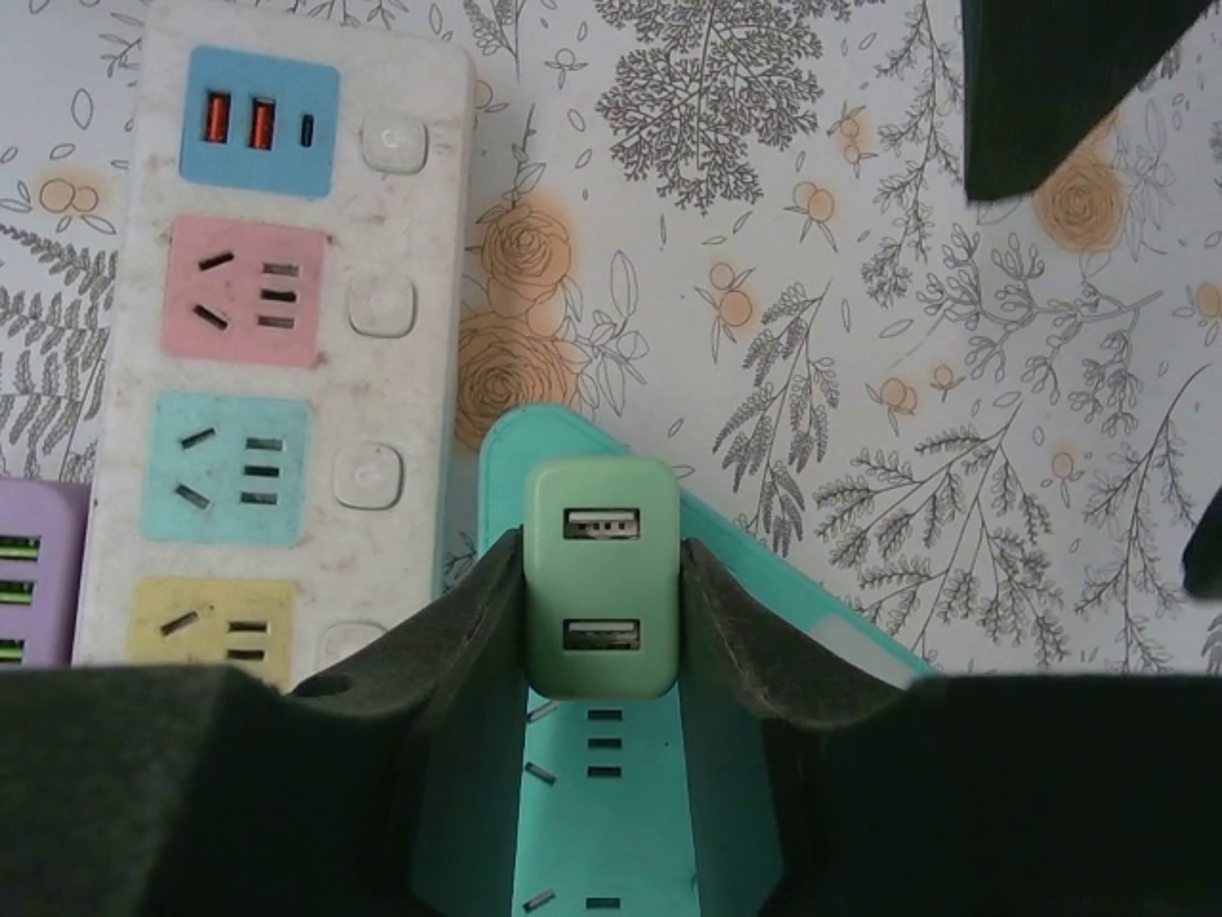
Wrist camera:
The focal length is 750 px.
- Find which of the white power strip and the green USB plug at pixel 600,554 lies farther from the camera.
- the white power strip
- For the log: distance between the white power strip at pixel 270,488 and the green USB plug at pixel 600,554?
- 93 mm
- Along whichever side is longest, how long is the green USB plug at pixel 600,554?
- 39 mm
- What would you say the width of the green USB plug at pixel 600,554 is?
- 24 mm
